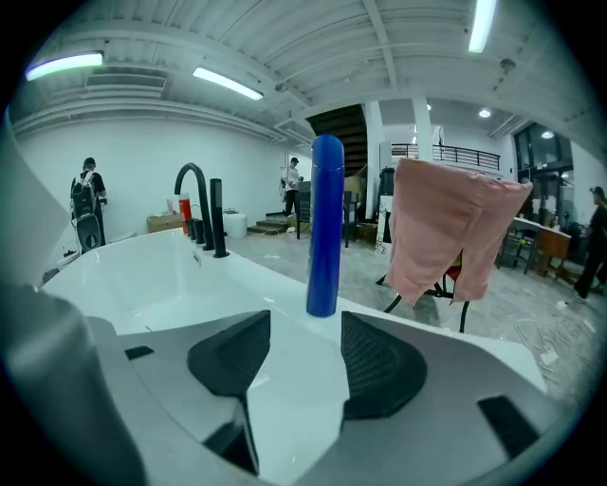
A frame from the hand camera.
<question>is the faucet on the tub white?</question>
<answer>no, the faucet is black.</answer>
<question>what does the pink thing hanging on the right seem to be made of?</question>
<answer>fabric</answer>
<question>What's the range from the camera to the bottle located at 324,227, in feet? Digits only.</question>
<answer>0.4</answer>
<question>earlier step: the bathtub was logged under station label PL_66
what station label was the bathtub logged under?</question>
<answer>the bathtub was logged under station label PL_66.</answer>
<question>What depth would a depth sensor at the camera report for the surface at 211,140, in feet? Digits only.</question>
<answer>8.1</answer>
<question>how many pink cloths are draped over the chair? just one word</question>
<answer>one</answer>
